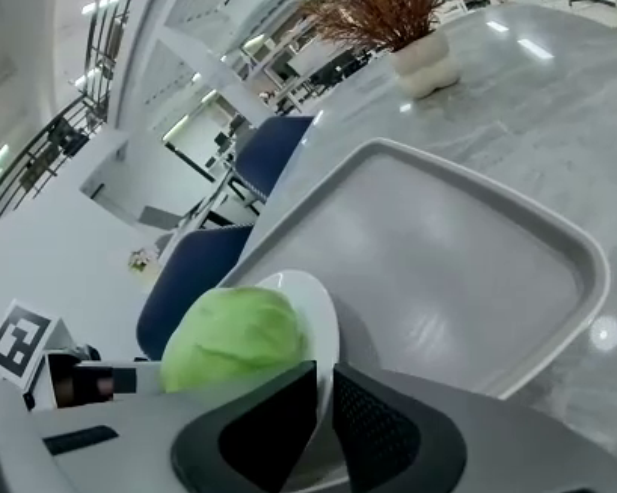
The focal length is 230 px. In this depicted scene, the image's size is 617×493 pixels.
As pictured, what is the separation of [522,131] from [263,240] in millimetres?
307

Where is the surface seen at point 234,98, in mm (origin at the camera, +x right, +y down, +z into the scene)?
(-906, -1784, 2451)

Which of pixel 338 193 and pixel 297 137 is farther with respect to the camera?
pixel 297 137

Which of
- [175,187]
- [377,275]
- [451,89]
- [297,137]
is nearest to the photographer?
[377,275]

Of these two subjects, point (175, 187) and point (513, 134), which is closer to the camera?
point (513, 134)

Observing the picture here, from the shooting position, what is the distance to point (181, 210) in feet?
15.61

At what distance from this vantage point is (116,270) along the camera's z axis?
209.2cm

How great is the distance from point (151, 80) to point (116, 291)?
3.37 metres

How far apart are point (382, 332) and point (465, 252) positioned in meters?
0.08

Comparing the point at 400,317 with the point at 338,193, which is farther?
the point at 338,193

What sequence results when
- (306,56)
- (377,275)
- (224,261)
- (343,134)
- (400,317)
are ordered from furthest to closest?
(306,56) → (224,261) → (343,134) → (377,275) → (400,317)

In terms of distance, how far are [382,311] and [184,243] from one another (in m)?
0.49

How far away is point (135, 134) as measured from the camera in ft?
12.77

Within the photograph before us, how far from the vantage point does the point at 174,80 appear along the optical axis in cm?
370.8

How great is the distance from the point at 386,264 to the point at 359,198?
0.300ft

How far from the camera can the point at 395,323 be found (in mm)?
137

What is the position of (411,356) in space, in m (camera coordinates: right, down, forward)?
(0.060, 0.065, 0.119)

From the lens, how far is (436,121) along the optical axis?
24.1 cm

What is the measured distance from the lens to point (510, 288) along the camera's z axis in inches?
3.78

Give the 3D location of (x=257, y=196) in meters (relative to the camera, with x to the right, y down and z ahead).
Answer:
(-0.131, -0.127, 0.573)

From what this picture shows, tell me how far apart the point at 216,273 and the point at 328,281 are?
35.8cm

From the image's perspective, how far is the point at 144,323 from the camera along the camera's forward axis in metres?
0.40

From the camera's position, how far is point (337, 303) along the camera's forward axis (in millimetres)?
180
